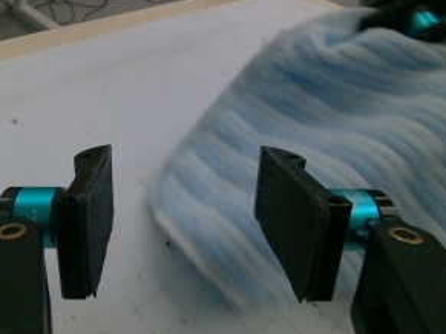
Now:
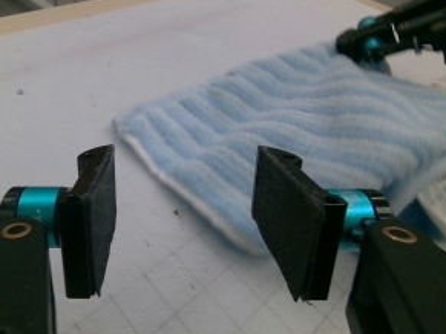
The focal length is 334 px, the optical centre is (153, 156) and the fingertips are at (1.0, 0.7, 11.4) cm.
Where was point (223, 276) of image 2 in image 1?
[214, 310]
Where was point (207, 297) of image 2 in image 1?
[198, 333]
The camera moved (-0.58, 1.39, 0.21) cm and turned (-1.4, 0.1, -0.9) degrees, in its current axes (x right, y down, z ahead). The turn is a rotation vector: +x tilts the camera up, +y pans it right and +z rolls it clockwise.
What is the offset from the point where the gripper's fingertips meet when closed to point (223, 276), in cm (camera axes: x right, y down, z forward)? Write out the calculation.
Same point in image 1: (214, 310)
Lens distortion: small
Without the rotation = (214, 310) rotated by (1.4, -0.1, 0.9) degrees = (210, 301)
Parallax in y = 301 - 276 = 25 px
Pixels from centre = 301 - 156 = 145 px
Depth = (focal length * move down - pixels from centre * move ahead) / parallax = (334 * 1.39 - 145 * 0.21) / 25 = (464.26 - 30.45) / 25 = 433.81 / 25 = 17.4 cm
Right of the camera = (x - centre x) * depth / focal length = (223 - 153) * 17.4 / 334 = 3.6 cm
Down from the camera = (y - centre y) * depth / focal length = (276 - 156) * 17.4 / 334 = 6.3 cm
Offset = (right, down, depth) - fingertips = (3.6, 6.3, 17.4) - (1.0, 0.7, 11.4) = (2.6, 5.6, 6.0) cm
If I closed now, would that point be between the fingertips? no
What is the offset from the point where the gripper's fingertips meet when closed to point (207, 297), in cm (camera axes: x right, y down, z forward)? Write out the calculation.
Same point in image 1: (198, 333)
Lens distortion: small
Without the rotation = (198, 333) rotated by (1.4, -0.1, 0.9) degrees = (194, 323)
Parallax in y = 323 - 297 = 26 px
Pixels from centre = 323 - 156 = 167 px
Depth = (focal length * move down - pixels from centre * move ahead) / parallax = (334 * 1.39 - 167 * 0.21) / 26 = (464.26 - 35.07) / 26 = 429.19 / 26 = 16.5 cm
Right of the camera = (x - centre x) * depth / focal length = (207 - 153) * 16.5 / 334 = 2.7 cm
Down from the camera = (y - centre y) * depth / focal length = (297 - 156) * 16.5 / 334 = 7.0 cm
Offset = (right, down, depth) - fingertips = (2.7, 7.0, 16.5) - (1.0, 0.7, 11.4) = (1.7, 6.3, 5.1) cm
If I closed now, would that point be between the fingertips? no
